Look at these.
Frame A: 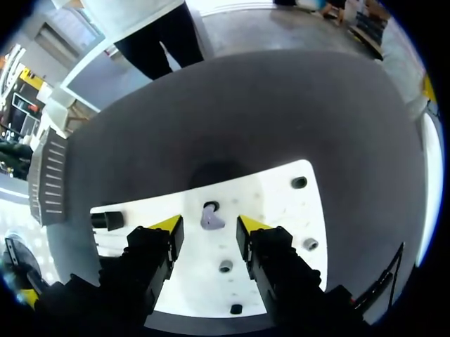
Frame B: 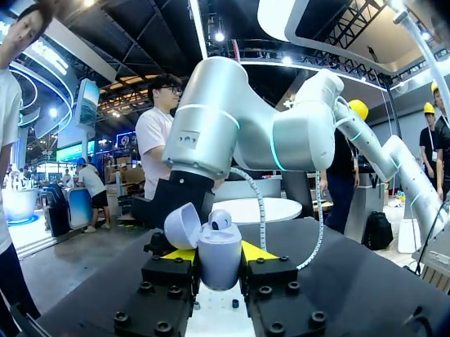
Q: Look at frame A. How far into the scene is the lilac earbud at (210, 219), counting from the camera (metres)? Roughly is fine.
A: 0.12 meters
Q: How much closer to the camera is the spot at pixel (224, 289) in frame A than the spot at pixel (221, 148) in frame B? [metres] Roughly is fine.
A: 0.10 meters
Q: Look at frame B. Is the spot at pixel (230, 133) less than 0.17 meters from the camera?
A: No
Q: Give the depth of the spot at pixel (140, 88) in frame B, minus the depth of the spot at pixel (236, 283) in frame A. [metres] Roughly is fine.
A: 4.84 meters
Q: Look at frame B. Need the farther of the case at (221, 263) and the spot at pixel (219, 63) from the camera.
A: The spot at pixel (219, 63)
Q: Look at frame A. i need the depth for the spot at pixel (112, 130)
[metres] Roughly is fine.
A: 0.19 meters
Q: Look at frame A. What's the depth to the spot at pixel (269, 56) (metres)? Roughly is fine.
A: 0.16 meters
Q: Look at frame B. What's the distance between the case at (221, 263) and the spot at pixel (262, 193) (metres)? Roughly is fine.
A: 1.41 meters
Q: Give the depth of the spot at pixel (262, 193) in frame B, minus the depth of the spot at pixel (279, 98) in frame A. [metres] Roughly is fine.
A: 1.31 meters
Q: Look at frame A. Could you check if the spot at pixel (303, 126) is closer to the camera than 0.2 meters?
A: Yes
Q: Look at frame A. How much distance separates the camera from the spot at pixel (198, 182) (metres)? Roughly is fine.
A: 0.14 meters
